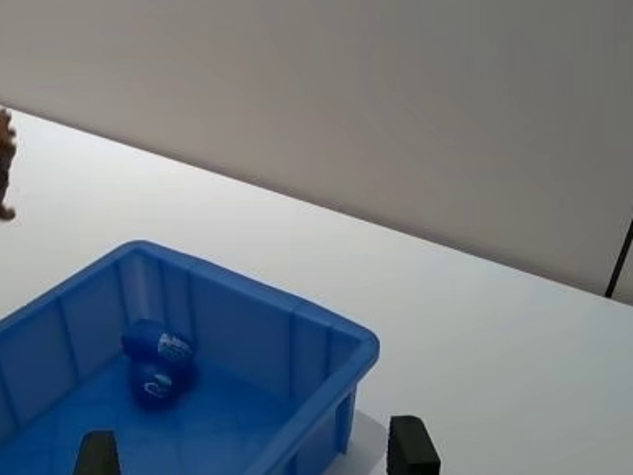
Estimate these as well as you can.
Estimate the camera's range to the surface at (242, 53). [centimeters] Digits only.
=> 58.8
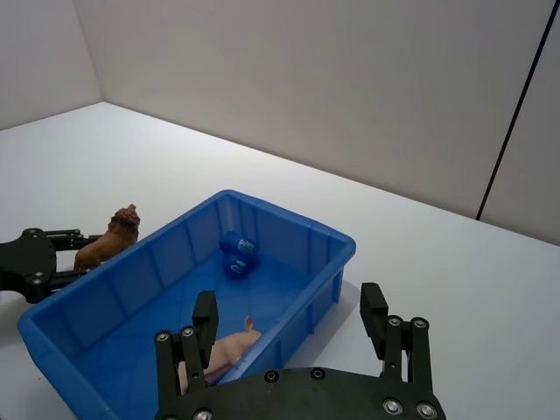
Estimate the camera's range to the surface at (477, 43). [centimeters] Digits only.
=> 38.2
